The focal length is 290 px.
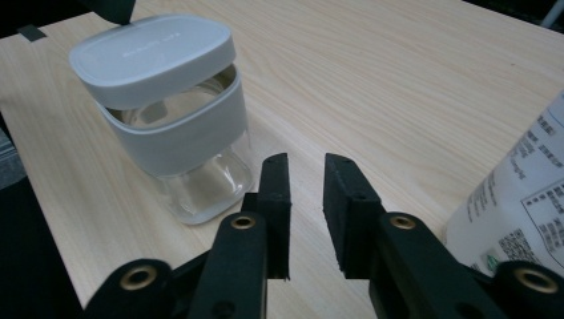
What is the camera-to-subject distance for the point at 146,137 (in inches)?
5.39

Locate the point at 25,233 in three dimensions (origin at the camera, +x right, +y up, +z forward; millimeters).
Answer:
(-250, -72, 280)

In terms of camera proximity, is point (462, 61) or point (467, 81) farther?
point (462, 61)

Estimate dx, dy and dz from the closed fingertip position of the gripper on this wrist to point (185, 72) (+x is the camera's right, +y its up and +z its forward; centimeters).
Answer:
(-5.2, 4.5, 1.6)

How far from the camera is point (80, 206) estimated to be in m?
0.225

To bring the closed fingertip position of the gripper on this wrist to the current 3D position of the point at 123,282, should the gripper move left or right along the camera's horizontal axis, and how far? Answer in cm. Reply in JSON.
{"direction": "left", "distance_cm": 4.0}

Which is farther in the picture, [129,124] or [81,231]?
[81,231]

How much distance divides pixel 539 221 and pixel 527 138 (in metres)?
0.036

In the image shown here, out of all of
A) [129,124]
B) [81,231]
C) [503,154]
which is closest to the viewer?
[129,124]

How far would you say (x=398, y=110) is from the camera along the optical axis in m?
0.292

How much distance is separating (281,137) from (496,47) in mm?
315

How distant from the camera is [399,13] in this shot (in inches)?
16.59

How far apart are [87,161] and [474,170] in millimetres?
337

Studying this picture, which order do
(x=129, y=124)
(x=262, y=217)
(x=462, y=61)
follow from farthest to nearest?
(x=462, y=61) > (x=129, y=124) > (x=262, y=217)

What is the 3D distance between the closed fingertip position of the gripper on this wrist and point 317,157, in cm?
14.5

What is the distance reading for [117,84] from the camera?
0.391 ft

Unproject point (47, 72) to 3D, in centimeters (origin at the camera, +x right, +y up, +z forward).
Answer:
(-27.5, 10.2, 33.7)

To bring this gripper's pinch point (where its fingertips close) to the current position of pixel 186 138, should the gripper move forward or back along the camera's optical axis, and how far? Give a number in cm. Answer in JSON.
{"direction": "forward", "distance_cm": 3.5}

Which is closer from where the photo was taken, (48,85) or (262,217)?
(262,217)

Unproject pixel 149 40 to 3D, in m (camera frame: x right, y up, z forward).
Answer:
(-0.070, 0.063, 0.153)

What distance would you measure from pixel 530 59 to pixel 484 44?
0.052 m

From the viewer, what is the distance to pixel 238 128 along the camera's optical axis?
173mm

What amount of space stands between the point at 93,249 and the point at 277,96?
211 millimetres

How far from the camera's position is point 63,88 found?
12.52 inches

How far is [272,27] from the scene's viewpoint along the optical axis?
1.305 feet

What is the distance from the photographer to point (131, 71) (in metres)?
0.127

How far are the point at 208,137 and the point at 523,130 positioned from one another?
297 mm
